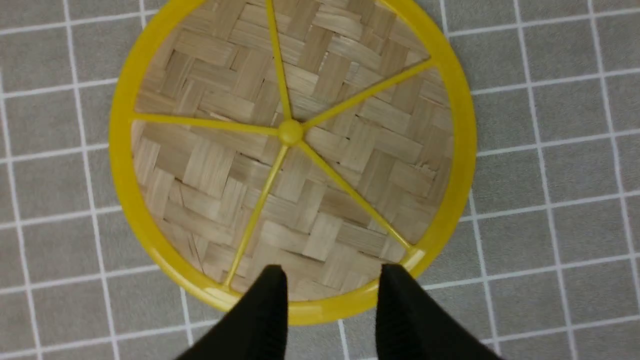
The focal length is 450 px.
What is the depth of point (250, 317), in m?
0.087
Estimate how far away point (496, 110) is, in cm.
28.1
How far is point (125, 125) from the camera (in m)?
0.261
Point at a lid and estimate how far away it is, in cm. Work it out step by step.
Location: (350, 150)
Opposite edges: (112, 162), (475, 162)
Apparent span = 475 − 112 = 363 px
Actual span ≈ 21.0 cm
Distance = focal length × actual span / apparent span = 450 × 21.0 / 363 = 26.0 cm
